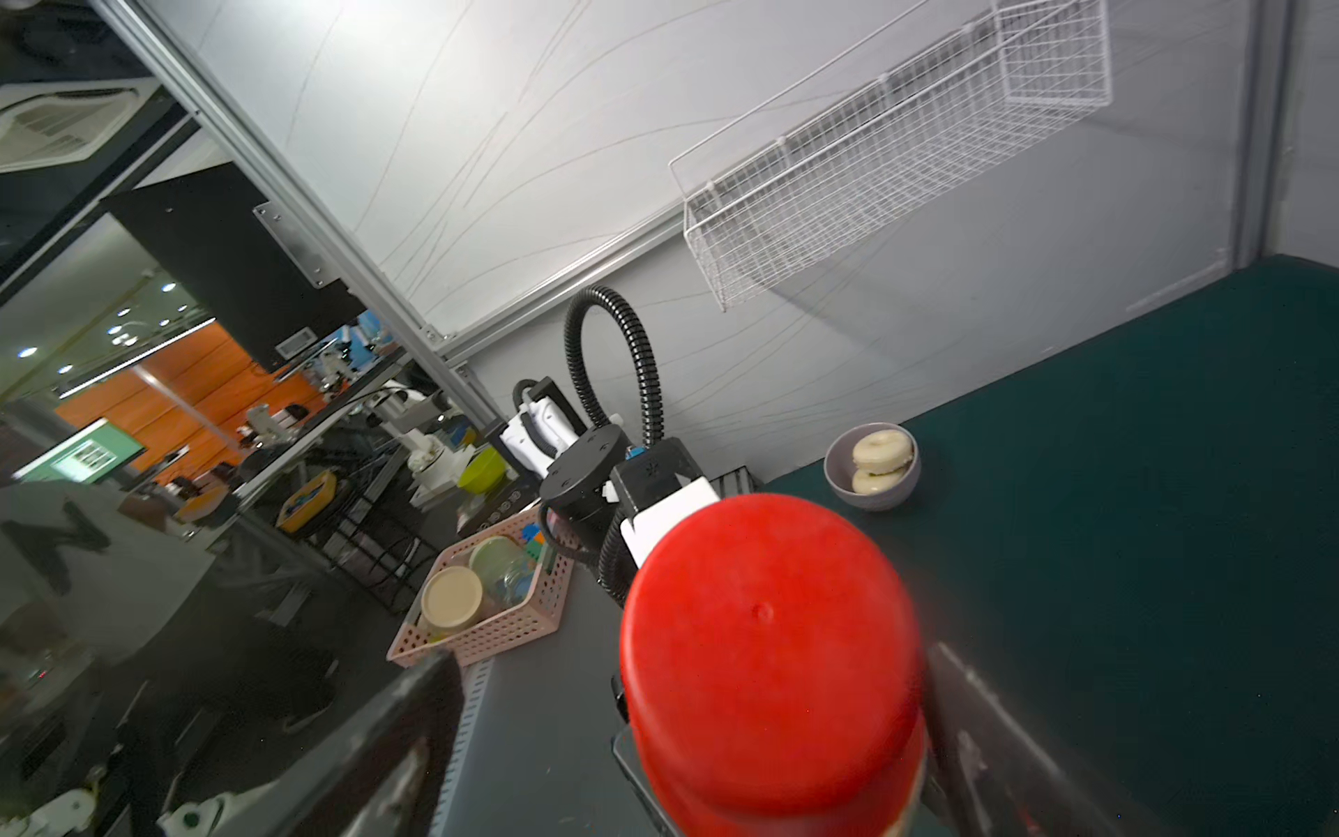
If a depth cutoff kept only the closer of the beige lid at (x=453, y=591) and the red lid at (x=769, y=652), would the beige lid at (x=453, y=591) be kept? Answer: no
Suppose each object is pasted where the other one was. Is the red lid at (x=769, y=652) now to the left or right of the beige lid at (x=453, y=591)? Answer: left
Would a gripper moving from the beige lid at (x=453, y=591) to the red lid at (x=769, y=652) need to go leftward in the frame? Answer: no
